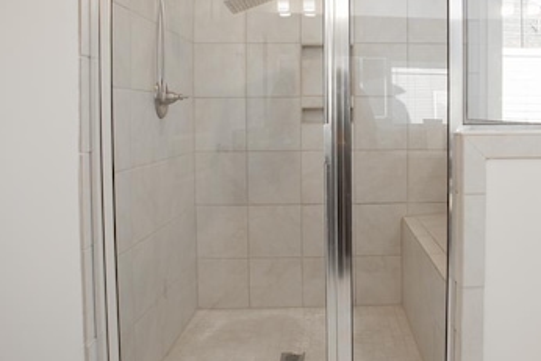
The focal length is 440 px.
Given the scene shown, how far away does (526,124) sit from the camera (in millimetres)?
1313

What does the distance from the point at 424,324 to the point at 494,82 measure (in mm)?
853

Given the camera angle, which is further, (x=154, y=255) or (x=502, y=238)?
(x=154, y=255)

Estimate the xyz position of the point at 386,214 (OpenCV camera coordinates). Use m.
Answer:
(0.40, 0.11, 1.44)

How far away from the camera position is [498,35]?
130 cm

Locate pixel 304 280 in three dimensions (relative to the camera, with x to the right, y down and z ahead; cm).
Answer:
(13, 33, 153)

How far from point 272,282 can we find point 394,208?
1.62ft

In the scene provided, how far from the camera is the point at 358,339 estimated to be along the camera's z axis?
58.7 inches

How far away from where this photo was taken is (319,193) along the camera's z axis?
4.78 ft

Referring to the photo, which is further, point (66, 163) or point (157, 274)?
point (157, 274)

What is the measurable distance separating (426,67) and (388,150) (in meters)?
0.30

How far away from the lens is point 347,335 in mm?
1490

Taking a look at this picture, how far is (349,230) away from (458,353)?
525 millimetres

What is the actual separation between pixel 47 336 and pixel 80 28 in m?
0.88

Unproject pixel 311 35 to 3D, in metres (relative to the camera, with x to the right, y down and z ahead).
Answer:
(0.14, -0.48, 1.38)

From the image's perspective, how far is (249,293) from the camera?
1624 mm

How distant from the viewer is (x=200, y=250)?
1649 mm

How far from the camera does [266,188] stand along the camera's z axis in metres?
1.53

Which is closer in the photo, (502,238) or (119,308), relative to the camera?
(502,238)

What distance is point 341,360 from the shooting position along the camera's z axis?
4.92ft

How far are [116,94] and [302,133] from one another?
619mm
